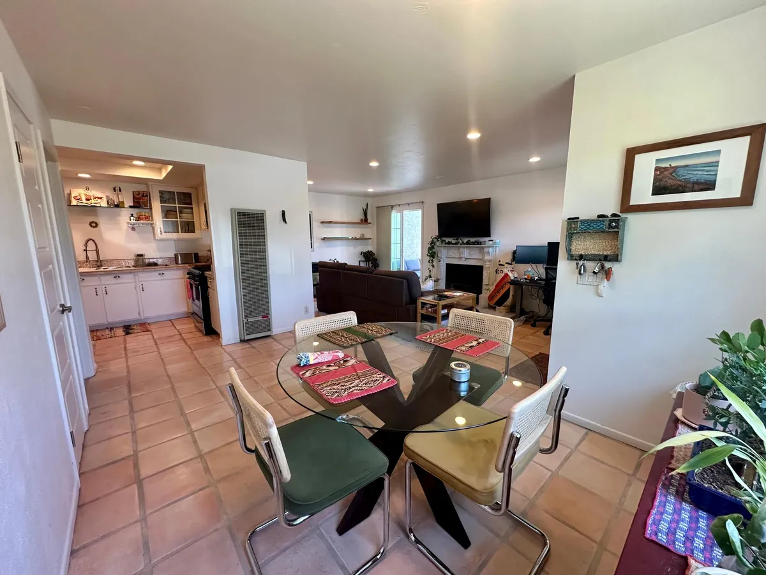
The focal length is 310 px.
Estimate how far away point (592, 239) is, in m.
1.977
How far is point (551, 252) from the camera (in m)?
4.406
